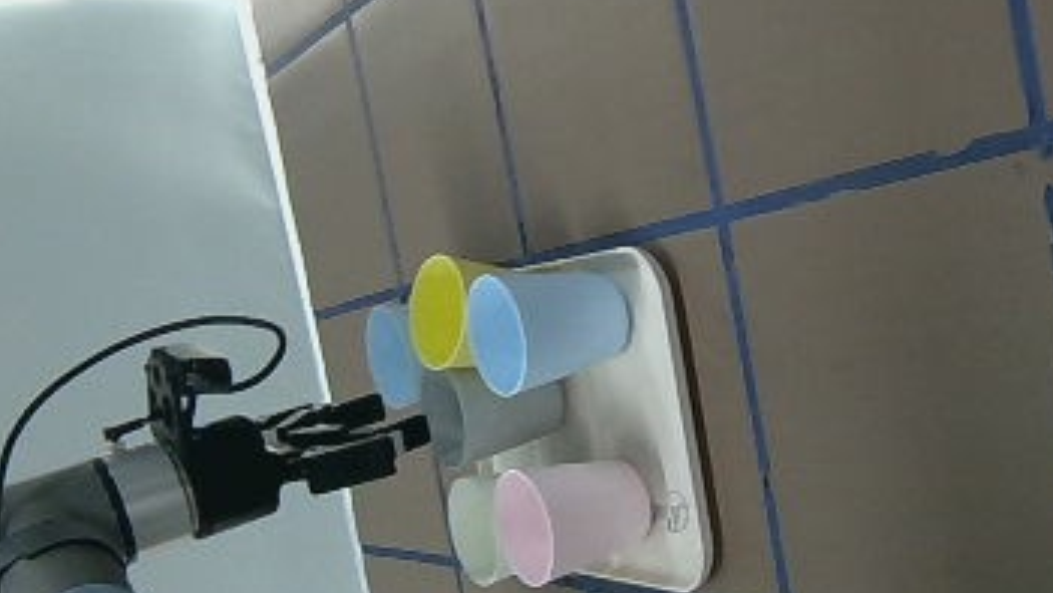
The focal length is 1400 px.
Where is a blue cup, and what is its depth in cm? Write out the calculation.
Location: (546, 326)
Edges: (470, 334), (630, 334)
Size in pixels = 630 - 470 = 160 px
Actual size ≈ 10.1 cm
Distance = focal length · actual size / size in pixels = 1400 · 10.1 / 160 = 88.4 cm
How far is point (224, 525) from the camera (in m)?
0.915
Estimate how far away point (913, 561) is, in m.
0.716
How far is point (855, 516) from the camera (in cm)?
74.7
